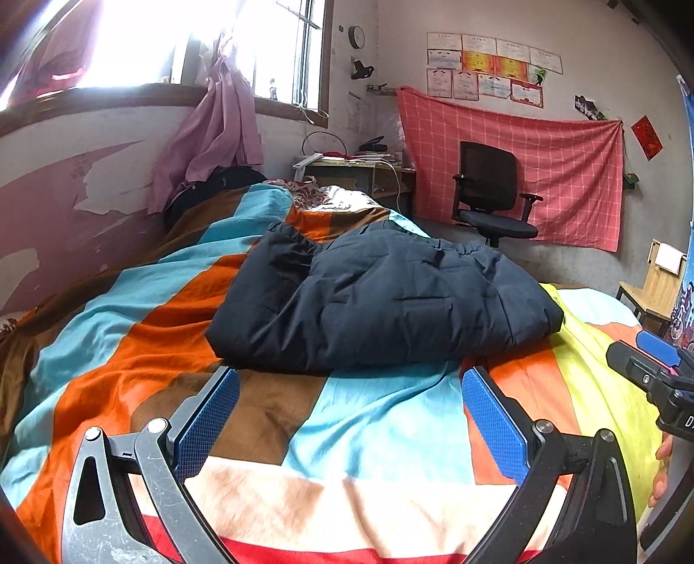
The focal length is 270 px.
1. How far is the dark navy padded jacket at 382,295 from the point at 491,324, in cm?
15.6
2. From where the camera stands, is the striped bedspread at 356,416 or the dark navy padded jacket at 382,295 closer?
striped bedspread
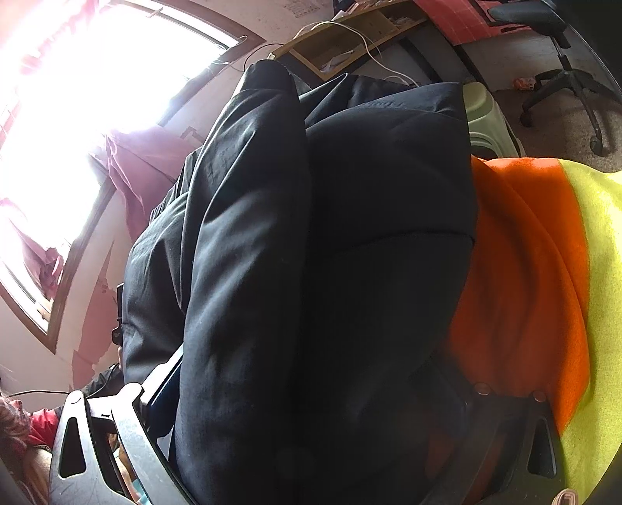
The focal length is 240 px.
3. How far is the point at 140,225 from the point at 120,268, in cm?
20.5
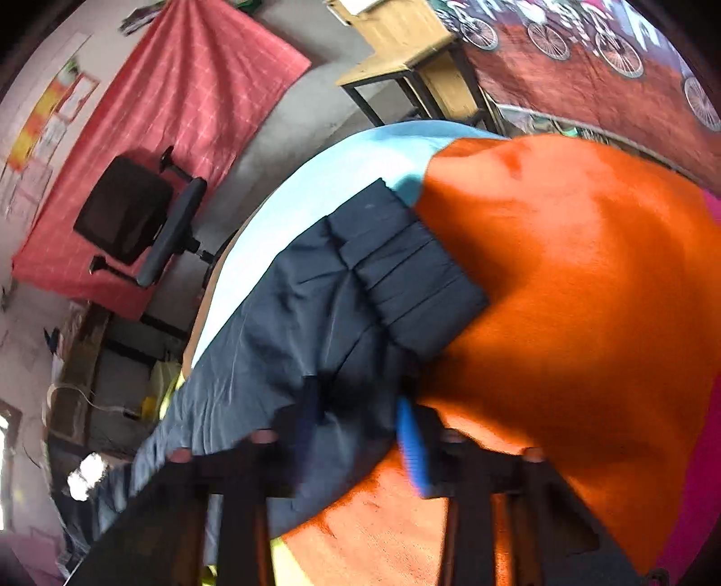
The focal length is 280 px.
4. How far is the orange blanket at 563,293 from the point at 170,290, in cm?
177.9
